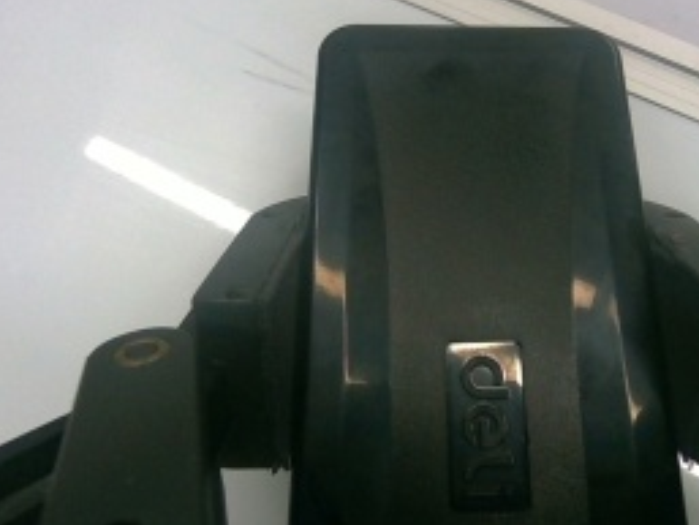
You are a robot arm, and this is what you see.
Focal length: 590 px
What's the z-distance of the surface at column 189, row 273 from the camera? Tell me briefly.
=> The surface at column 189, row 273 lies at roughly 11.8 cm from the camera.
What's the z-distance of the surface at column 199, row 267 from the camera? Tell me briefly.
=> The surface at column 199, row 267 lies at roughly 11.8 cm from the camera.
What's the z-distance of the surface at column 640, row 93 from the camera? Tell me briefly.
=> The surface at column 640, row 93 lies at roughly 12.4 cm from the camera.
